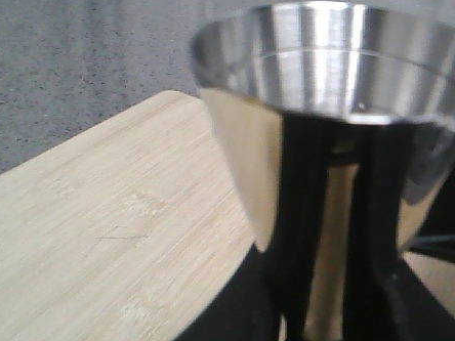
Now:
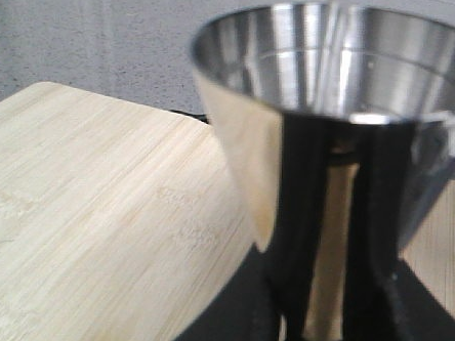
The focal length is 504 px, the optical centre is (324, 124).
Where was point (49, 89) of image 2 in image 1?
[175, 98]
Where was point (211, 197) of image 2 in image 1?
hidden
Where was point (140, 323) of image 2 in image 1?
hidden
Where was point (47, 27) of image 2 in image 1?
[168, 38]
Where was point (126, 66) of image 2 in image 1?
hidden
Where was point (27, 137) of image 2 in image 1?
[157, 141]
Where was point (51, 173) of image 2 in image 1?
[179, 177]
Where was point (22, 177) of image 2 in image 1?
[154, 178]
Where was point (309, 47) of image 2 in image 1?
moved
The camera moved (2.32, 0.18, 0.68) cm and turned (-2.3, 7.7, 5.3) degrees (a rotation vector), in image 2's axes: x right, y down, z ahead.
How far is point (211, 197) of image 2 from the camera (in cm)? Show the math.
Match in image 1: hidden, so can't triangulate
Depth: about 24.2 cm
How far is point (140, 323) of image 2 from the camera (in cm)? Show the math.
Match in image 1: hidden, so can't triangulate
Depth: about 17.9 cm
